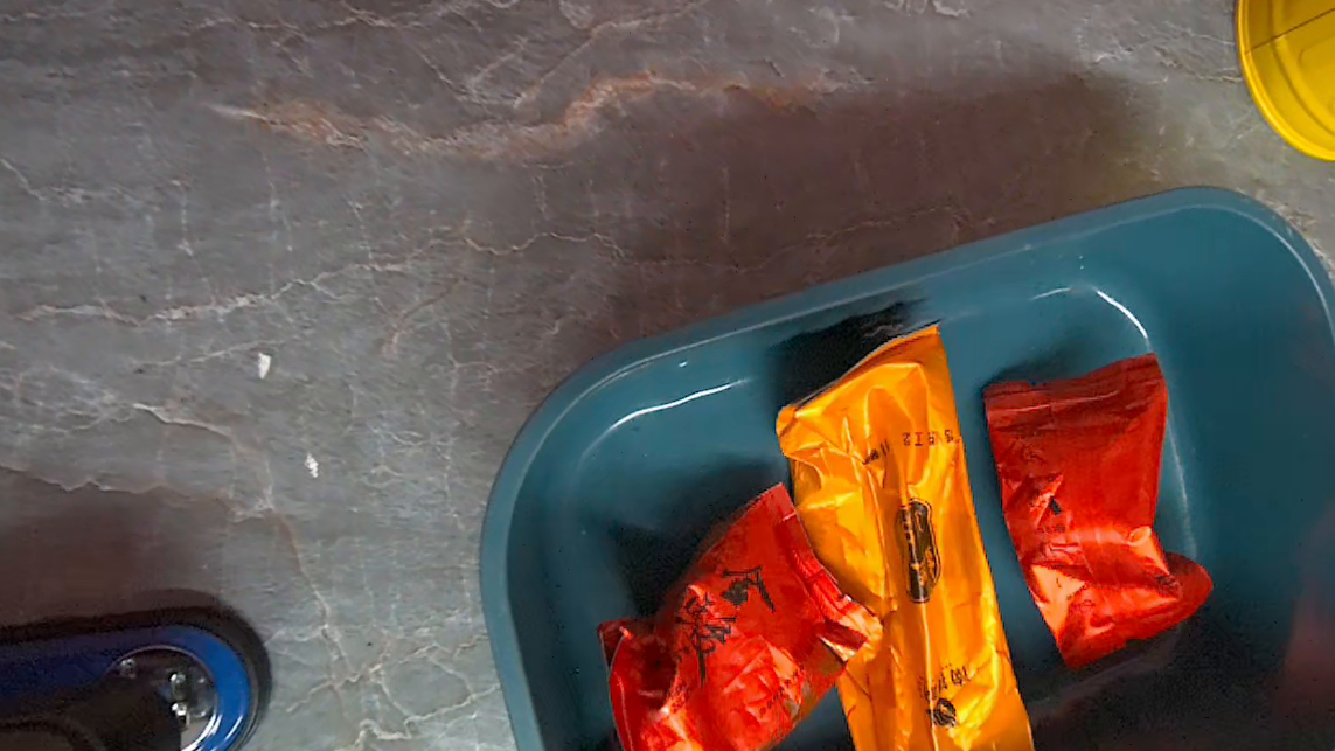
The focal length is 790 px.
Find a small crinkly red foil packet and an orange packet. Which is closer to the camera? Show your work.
Small crinkly red foil packet: at (723, 670), depth ≈ 20.8 cm
Orange packet: at (871, 442), depth ≈ 23.0 cm
Comparison: 20.8 < 23.0
Closer: small crinkly red foil packet
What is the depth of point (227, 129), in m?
0.216
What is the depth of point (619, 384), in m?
0.180
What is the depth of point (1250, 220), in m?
0.218
